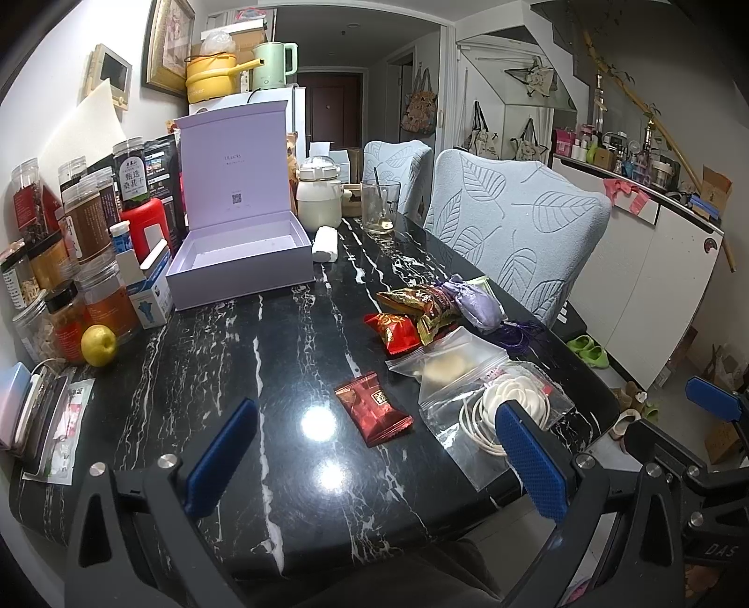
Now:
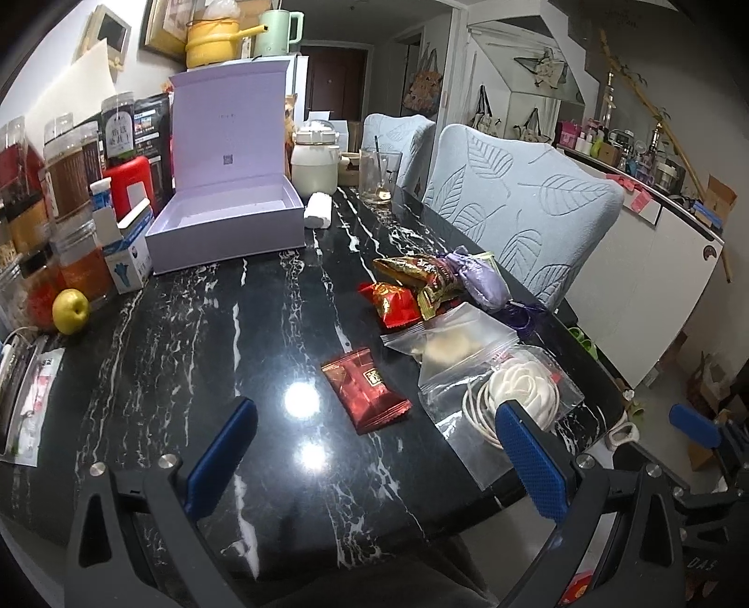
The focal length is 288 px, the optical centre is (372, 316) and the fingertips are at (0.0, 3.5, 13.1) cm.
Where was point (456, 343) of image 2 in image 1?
[452, 364]
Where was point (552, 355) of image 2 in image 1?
[544, 368]
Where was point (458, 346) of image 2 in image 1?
[453, 366]
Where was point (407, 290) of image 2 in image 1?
[407, 319]
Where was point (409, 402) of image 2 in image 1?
[411, 418]
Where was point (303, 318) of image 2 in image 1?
[316, 348]
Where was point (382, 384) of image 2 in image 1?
[387, 403]
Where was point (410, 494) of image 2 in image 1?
[414, 497]
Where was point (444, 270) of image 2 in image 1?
[440, 298]
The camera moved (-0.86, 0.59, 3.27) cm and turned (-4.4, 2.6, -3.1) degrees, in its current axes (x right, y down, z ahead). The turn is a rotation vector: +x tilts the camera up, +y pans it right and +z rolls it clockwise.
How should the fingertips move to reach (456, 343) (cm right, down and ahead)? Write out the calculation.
In image 1: (452, 364)
Lens distortion: small
Without the rotation = (452, 364) rotated by (4.4, -2.6, 3.1) degrees = (435, 345)
Disparity in x = 435 - 456 = -21 px
Pixels from centre = 435 - 372 = 63 px
Depth = (focal length * move right - pixels from centre * move ahead) / disparity = (288 * (-0.86) - 63 * 3.27) / (-21) = (-247.68 - 206.01) / (-21) = -453.69 / (-21) = 21.6 cm
Right of the camera ~ 6.5 cm
Down from the camera ~ 2.1 cm
Offset = (right, down, depth) - fingertips = (6.5, 2.1, 21.6) - (0.0, 3.5, 13.1) = (6.5, -1.4, 8.5) cm
Would closing now pinch that exact spot? no
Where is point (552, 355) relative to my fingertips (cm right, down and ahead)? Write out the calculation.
In image 1: (544, 368)
Lens distortion: large, but it mostly cancels out here
Without the rotation = (544, 368) rotated by (4.4, -2.6, 3.1) degrees = (523, 353)
Disparity in x = 523 - 552 = -29 px
Pixels from centre = 523 - 372 = 151 px
Depth = (focal length * move right - pixels from centre * move ahead) / disparity = (288 * (-0.86) - 151 * 3.27) / (-29) = (-247.68 - 493.77) / (-29) = -741.45 / (-29) = 25.6 cm
Right of the camera ~ 18.7 cm
Down from the camera ~ 4.0 cm
Offset = (right, down, depth) - fingertips = (18.7, 4.0, 25.6) - (0.0, 3.5, 13.1) = (18.7, 0.5, 12.5) cm
Would closing now pinch that exact spot? no
